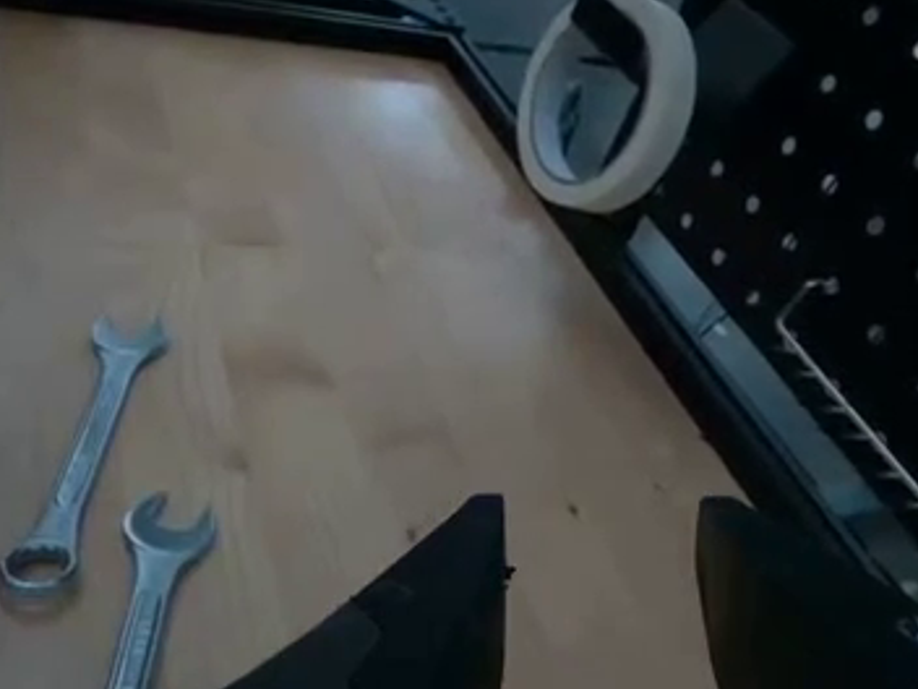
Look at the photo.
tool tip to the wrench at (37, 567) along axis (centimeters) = 13.2
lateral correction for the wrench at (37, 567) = left
